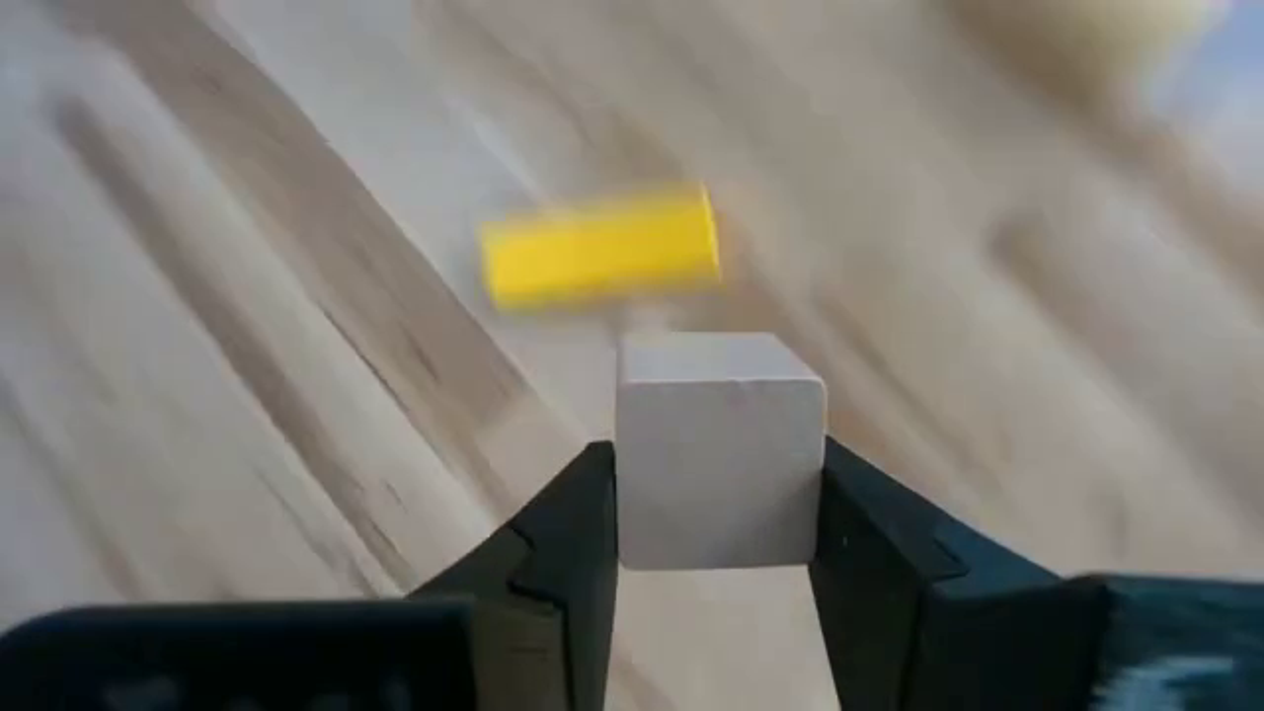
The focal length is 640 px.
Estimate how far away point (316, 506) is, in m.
0.239
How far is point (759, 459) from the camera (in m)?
0.089
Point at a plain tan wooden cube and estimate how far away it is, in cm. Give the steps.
Location: (721, 395)
Edge pixels: (617, 451), (822, 451)
Size in pixels = 822 - 617 = 205 px
Real size ~ 2.8 cm
Distance from the camera = focal length * real size / size in pixels = 640 * 2.8 / 205 = 8.7 cm
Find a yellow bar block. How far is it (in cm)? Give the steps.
Location: (617, 247)
Edge pixels: (485, 264), (714, 234)
Size in pixels = sqrt((714 - 485)**2 + (264 - 234)**2) = 231 px
Real size ~ 7.6 cm
Distance from the camera = focal length * real size / size in pixels = 640 * 7.6 / 231 = 21.1 cm
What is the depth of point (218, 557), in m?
0.247
